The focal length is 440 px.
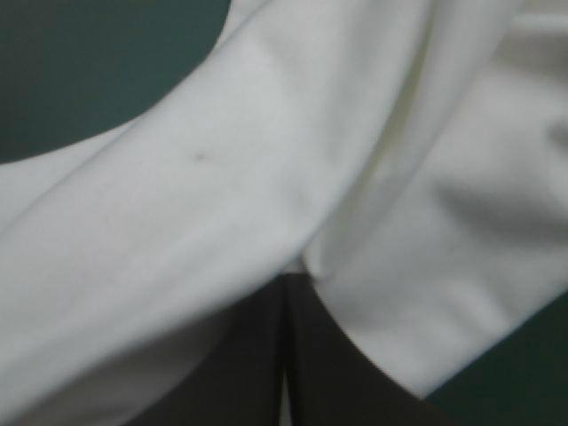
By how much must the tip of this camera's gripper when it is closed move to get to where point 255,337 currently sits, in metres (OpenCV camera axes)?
(-0.006, -0.003, -0.036)

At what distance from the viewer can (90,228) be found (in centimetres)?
10.5

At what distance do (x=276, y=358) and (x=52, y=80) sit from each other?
0.090 m

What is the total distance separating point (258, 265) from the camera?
0.353ft

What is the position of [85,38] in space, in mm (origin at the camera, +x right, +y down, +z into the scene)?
(-52, -41, 118)

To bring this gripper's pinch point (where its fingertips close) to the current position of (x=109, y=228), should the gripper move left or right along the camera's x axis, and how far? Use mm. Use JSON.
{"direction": "left", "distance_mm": 42}

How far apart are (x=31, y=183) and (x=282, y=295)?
70 mm

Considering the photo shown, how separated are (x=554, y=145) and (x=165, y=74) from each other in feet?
0.368

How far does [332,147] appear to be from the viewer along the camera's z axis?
4.49 inches

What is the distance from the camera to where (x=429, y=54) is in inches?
4.82

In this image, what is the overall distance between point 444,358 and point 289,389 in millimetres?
51

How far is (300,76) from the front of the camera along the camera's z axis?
0.373 feet

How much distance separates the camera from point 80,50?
0.387 feet

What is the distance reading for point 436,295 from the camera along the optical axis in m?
0.127

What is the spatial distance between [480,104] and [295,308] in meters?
0.083

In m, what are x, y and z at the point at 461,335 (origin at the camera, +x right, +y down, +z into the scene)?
(0.052, 0.042, 0.128)

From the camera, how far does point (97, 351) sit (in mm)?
101

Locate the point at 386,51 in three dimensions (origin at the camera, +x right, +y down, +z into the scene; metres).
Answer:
(0.028, -0.037, 0.117)

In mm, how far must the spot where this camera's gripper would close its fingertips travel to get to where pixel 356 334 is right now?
22

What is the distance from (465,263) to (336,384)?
75 millimetres

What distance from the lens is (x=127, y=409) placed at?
0.367ft
